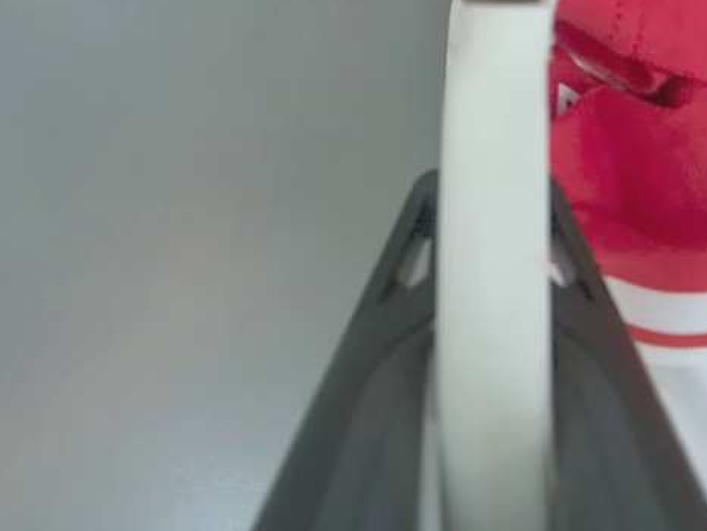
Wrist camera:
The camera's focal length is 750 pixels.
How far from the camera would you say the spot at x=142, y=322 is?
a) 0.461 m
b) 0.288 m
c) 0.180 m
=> b) 0.288 m
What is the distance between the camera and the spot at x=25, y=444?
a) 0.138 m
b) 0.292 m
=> b) 0.292 m
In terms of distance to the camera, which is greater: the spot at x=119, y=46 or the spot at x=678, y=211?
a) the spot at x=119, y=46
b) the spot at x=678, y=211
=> a) the spot at x=119, y=46
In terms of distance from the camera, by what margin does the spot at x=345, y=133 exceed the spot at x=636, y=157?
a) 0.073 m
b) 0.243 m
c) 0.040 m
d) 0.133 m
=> d) 0.133 m
